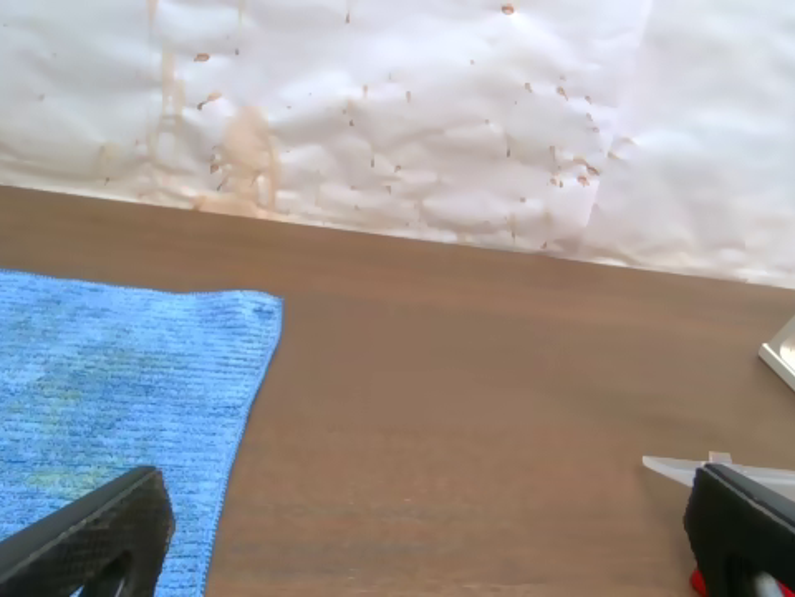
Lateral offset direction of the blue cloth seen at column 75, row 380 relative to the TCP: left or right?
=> left
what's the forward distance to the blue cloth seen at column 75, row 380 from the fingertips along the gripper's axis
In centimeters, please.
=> 19.5
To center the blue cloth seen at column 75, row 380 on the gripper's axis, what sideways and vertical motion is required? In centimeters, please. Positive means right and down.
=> [-23.0, 12.3]
